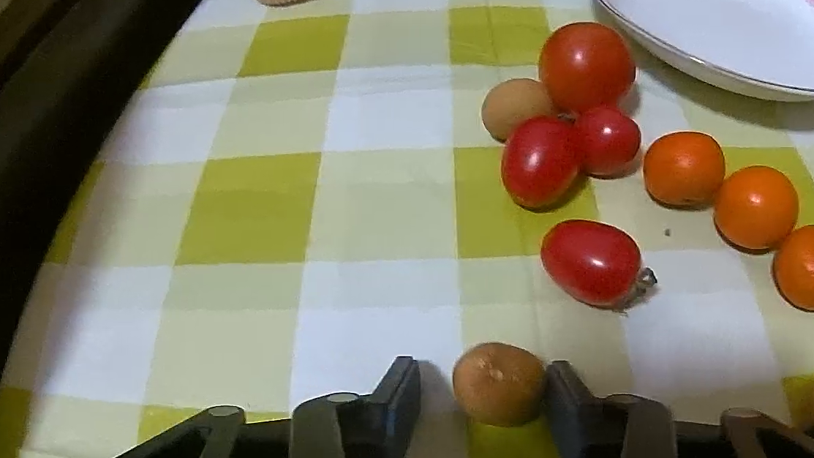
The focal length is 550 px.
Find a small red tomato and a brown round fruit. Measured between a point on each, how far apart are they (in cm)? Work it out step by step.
Small red tomato: at (591, 260), depth: about 17.6 cm
Brown round fruit: at (497, 382), depth: about 15.0 cm
Gap in the image plane: about 4.6 cm
Depth gap = 17.6 - 15.0 = 2.6 cm
Distance = sqrt(gap in the image plane^2 + depth gap^2) = sqrt(4.6^2 + 2.6^2) = 5.3 cm
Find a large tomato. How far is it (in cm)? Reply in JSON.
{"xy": [587, 65], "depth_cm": 21.6}
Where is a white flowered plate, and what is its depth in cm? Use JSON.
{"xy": [717, 2], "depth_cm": 29.6}
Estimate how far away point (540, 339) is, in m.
0.181
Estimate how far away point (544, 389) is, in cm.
15.5
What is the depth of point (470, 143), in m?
0.231
